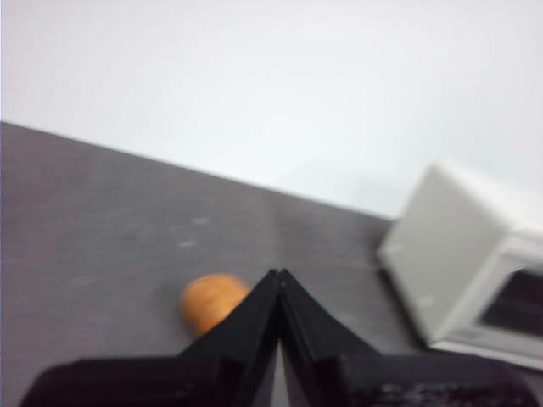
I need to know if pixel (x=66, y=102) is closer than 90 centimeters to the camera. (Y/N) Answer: Y.
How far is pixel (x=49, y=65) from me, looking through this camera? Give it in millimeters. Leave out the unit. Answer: 641
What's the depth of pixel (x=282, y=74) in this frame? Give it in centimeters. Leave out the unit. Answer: 70.6
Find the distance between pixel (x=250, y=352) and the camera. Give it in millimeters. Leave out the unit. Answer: 80
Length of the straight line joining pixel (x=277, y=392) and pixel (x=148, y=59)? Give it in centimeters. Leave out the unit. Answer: 56.1
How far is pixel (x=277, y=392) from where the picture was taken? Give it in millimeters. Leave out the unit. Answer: 374
